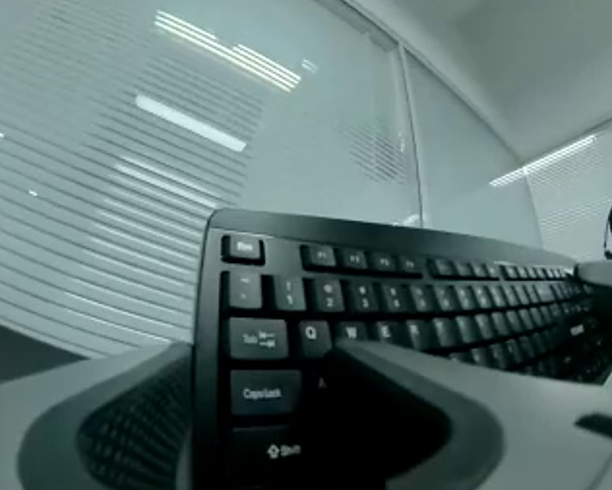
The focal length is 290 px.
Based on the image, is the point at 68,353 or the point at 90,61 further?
the point at 90,61

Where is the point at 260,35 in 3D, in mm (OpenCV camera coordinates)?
(-110, -563, 660)

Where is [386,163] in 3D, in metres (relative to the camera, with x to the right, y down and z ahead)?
(0.229, -0.223, 0.792)

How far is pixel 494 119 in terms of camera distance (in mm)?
1508

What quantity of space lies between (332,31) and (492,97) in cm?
144.0

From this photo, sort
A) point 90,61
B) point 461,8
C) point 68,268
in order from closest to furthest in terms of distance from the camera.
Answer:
point 68,268 → point 90,61 → point 461,8

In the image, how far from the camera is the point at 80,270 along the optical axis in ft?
1.077

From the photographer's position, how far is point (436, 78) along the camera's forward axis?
4.034 ft

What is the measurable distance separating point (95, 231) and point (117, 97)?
0.250 m

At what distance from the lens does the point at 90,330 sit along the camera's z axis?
32.0 cm

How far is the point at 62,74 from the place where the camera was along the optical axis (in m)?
0.348

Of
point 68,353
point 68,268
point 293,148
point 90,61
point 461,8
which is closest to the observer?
point 68,353

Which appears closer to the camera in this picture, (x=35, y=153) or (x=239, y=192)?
(x=35, y=153)

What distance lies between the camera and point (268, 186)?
0.547 m

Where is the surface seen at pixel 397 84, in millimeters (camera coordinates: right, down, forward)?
(369, -604, 1008)

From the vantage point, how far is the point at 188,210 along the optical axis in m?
0.444

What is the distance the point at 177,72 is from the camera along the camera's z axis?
1.602 ft

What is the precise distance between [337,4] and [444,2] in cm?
157.1

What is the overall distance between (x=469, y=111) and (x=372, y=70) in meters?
0.739

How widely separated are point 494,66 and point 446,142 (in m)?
1.497

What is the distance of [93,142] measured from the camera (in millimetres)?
369

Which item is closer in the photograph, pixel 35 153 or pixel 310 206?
pixel 35 153

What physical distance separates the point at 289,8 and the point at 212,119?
0.616 m
